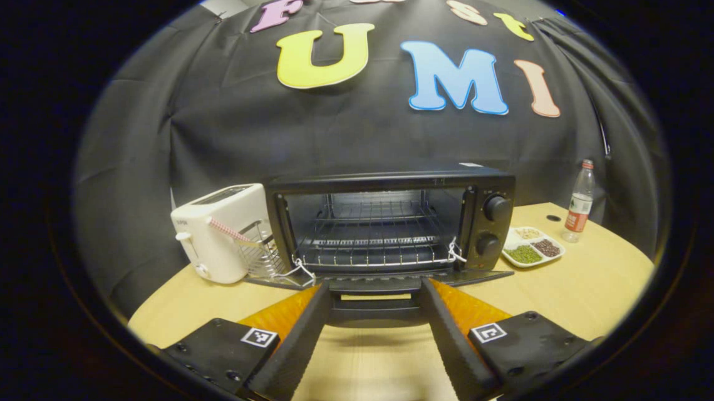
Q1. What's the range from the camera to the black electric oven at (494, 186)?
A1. approximately 22.4 cm

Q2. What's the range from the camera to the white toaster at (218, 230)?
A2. approximately 28.1 cm

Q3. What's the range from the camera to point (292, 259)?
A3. approximately 30.7 cm

